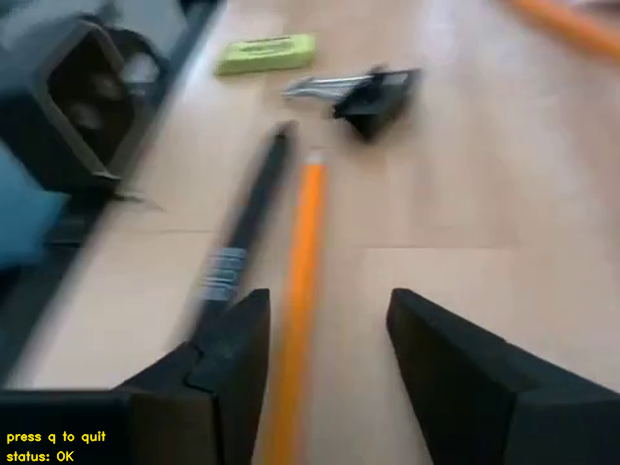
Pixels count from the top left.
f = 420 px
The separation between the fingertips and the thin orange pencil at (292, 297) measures 0.010 m.
